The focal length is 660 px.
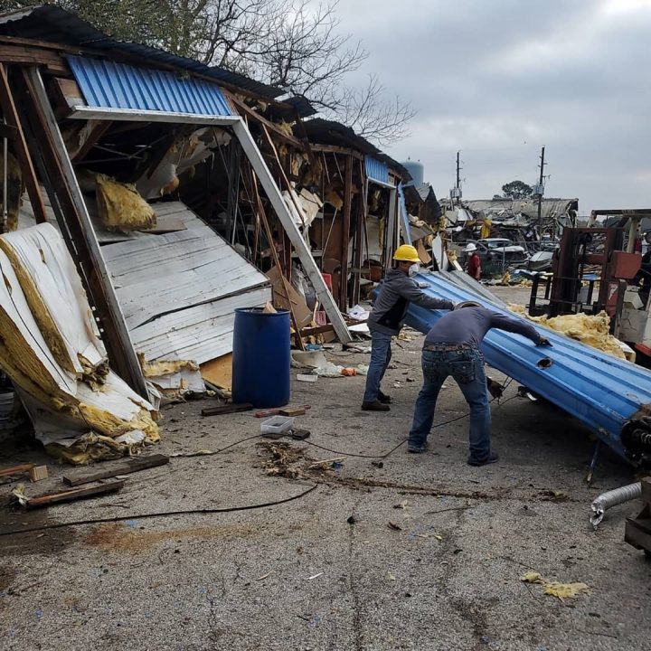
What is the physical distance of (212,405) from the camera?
23.0 ft

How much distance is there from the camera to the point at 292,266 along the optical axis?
37.6ft

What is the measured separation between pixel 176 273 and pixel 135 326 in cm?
113

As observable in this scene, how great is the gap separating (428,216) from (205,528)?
17.8m

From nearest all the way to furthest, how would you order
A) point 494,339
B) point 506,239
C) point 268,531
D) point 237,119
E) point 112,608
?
point 112,608
point 268,531
point 494,339
point 237,119
point 506,239

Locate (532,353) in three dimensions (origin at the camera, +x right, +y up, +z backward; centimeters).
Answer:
(174, -23, -559)

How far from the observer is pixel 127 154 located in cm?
866

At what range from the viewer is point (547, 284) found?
964cm

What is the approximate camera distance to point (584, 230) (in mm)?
8406

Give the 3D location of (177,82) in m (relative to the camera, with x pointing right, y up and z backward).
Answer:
(-1.71, 2.81, -7.67)

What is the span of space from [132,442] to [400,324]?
3.02m

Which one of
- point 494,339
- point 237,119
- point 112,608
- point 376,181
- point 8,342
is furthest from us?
point 376,181

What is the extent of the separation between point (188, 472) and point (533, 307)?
647cm

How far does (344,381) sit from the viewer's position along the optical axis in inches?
331

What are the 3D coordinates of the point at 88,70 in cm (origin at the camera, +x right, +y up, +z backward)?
(-234, 251, -654)

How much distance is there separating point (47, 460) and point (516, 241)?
32.5 meters

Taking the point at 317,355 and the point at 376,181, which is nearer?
the point at 317,355

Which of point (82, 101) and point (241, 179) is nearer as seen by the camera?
point (82, 101)

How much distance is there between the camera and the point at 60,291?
17.9 feet

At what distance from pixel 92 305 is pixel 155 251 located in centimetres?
200

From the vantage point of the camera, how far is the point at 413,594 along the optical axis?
322cm

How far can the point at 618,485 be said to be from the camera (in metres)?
4.73

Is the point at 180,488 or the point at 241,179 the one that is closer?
the point at 180,488
